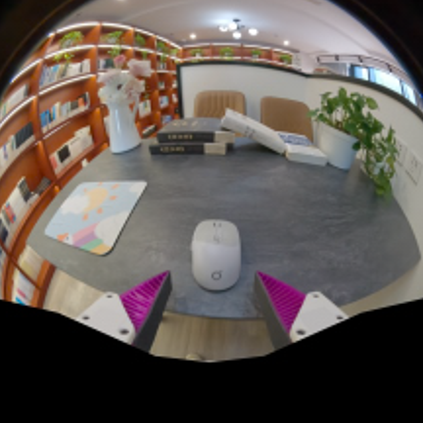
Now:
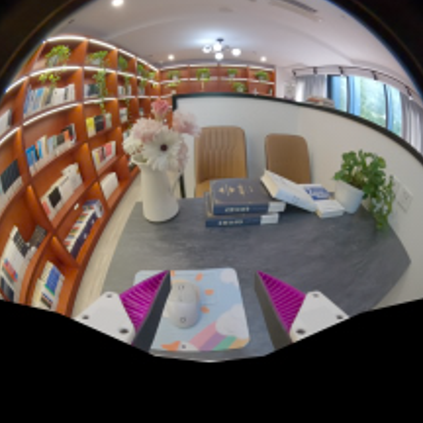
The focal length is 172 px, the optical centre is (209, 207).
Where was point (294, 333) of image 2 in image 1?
on the gripper
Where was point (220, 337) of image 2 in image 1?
[92, 238]
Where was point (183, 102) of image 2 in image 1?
[186, 70]
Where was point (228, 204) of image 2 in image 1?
[171, 132]
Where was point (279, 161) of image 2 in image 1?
[275, 123]
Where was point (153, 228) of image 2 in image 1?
[111, 156]
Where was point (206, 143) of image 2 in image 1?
[205, 106]
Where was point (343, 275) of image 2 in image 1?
[297, 221]
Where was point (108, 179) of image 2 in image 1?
hidden
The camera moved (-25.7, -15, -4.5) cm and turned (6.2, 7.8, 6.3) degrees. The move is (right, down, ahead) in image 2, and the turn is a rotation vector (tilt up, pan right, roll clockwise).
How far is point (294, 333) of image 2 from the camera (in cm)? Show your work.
Same point in image 1: it moves with the camera, so can't triangulate
Depth by eye ≈ 5.8 cm
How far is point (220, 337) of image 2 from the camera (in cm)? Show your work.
Same point in image 1: (92, 238)
Lens distortion: too large to triangulate
Depth by eye ≈ 26.1 cm
